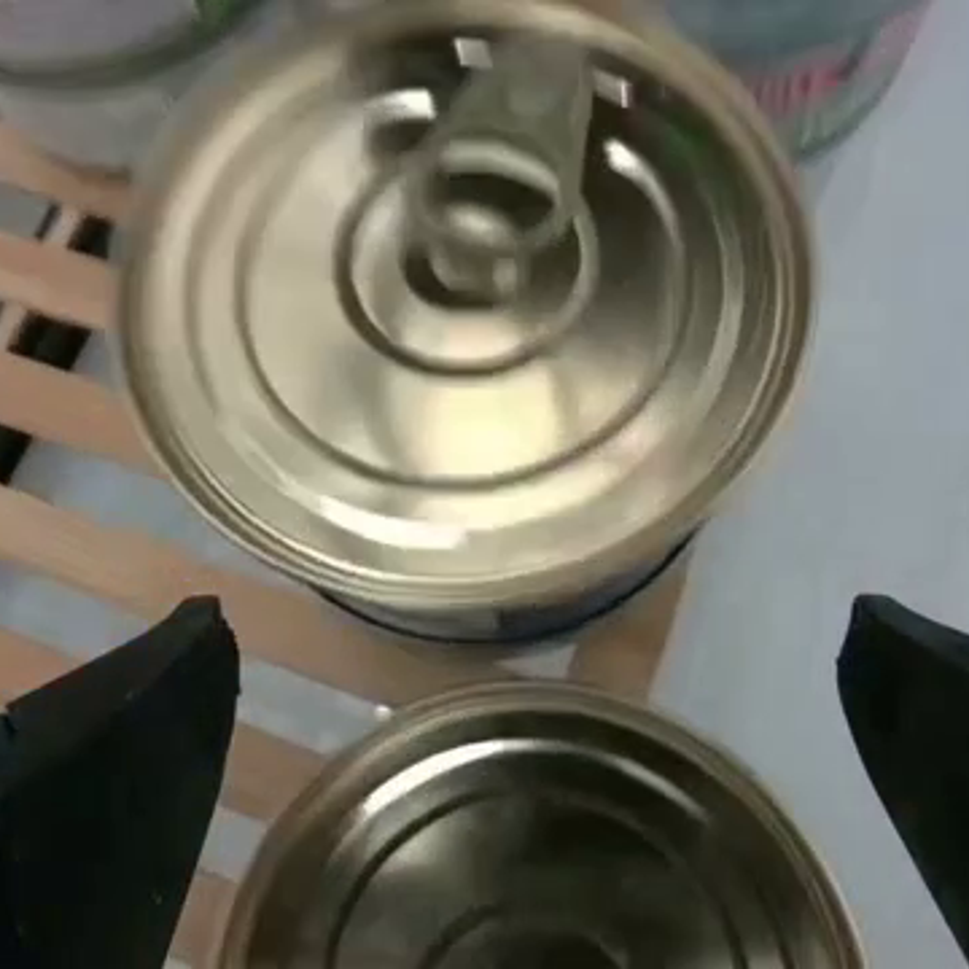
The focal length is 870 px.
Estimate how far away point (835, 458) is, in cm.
35.0
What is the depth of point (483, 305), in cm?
11.0
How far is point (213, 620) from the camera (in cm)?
9.8
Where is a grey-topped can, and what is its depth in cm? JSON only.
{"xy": [458, 432], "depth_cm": 10.7}
